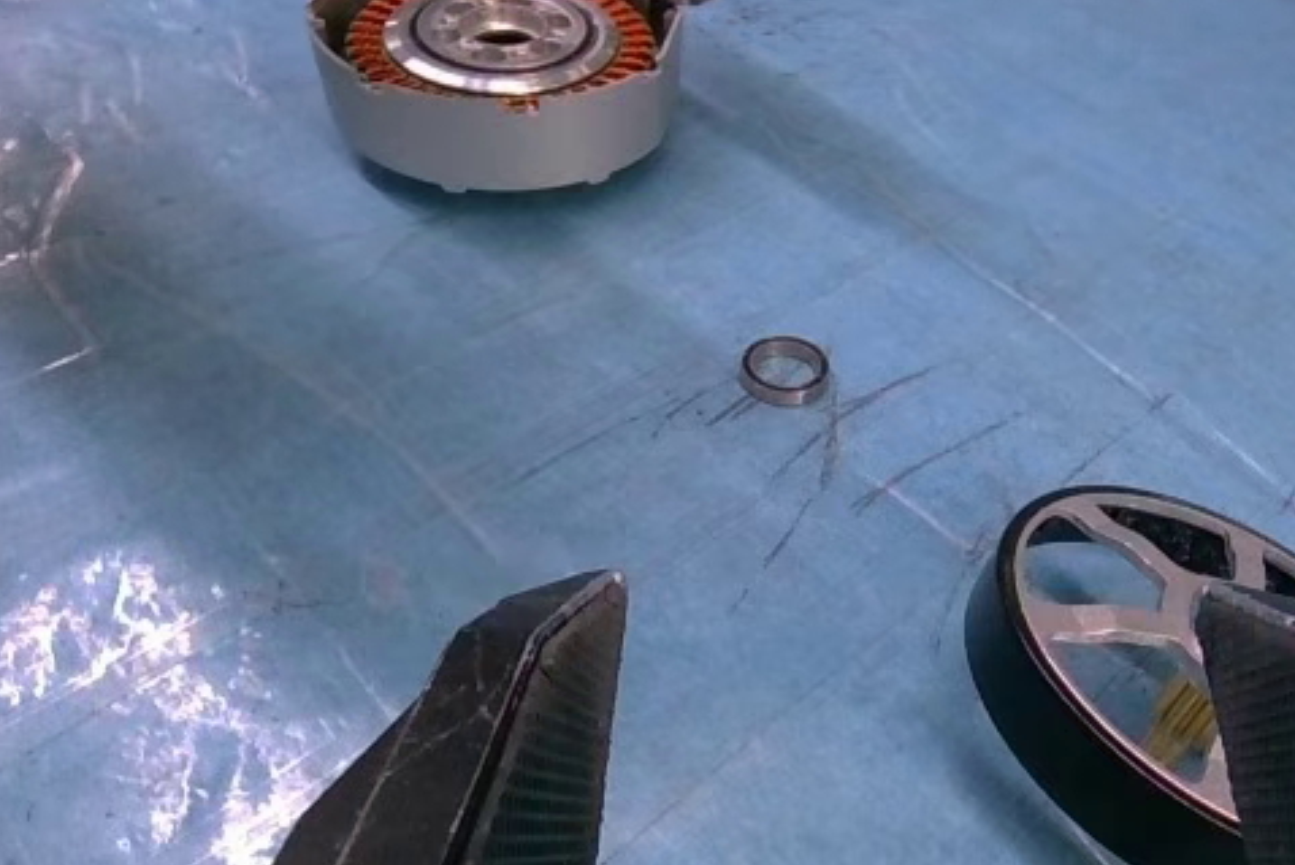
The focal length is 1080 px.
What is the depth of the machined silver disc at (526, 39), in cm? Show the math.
Actual size ≈ 5.9 cm
Endpoints: (386, 39), (619, 39)
Size in pixels = 619 - 386 = 233 px
Depth = focal length × actual size / size in pixels = 1080 × 5.9 / 233 = 27.3 cm
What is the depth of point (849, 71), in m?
0.343
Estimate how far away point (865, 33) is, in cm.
36.3
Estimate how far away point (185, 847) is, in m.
0.159
